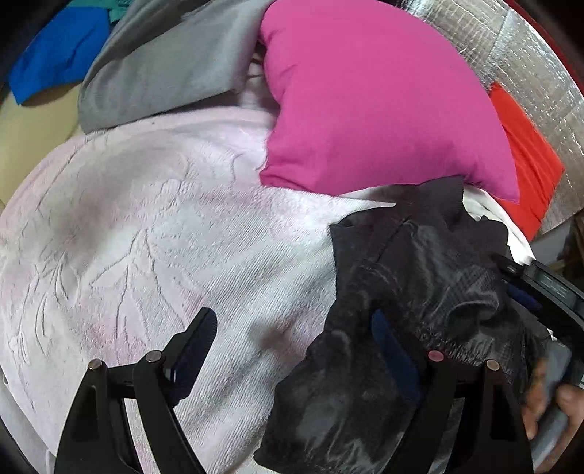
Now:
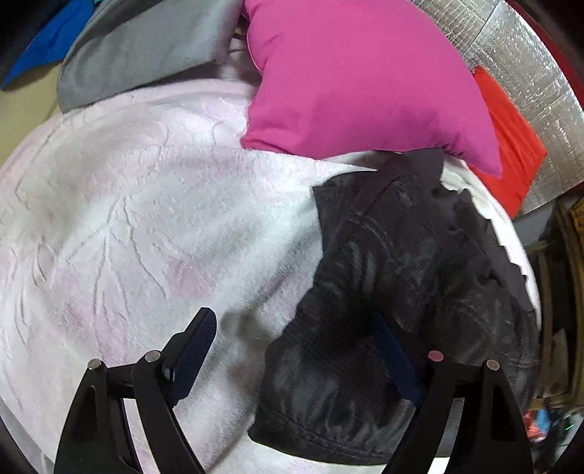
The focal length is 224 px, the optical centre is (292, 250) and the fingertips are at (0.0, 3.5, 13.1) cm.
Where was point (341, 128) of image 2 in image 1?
[358, 164]
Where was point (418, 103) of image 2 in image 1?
[435, 135]
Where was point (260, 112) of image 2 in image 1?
[278, 146]
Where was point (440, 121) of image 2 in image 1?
[457, 152]
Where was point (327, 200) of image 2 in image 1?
[342, 240]
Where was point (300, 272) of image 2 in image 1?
[313, 311]
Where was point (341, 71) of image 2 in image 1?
[357, 104]
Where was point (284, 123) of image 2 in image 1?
[301, 160]
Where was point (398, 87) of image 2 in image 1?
[415, 118]
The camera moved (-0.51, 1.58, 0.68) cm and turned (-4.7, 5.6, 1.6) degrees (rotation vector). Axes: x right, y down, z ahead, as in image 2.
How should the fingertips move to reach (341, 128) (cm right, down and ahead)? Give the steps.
In image 1: (358, 164)
Lens distortion: too large to triangulate
Depth by eye ~ 17.7 cm
Right of the camera ~ 4.5 cm
Down from the camera ~ -10.9 cm
From the fingertips = (right, down, depth) - fingertips = (4.5, -10.9, 17.7) - (0.0, 3.5, 13.1) = (4.5, -14.4, 4.6) cm
Between the fingers? no
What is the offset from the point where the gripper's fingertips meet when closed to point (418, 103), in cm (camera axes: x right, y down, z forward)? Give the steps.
In image 1: (435, 135)
Lens distortion: too large to triangulate
Depth by eye ~ 15.8 cm
Right of the camera ~ 12.4 cm
Down from the camera ~ -14.4 cm
From the fingertips = (right, down, depth) - fingertips = (12.4, -14.4, 15.8) - (0.0, 3.5, 13.1) = (12.4, -17.9, 2.7) cm
Between the fingers? no
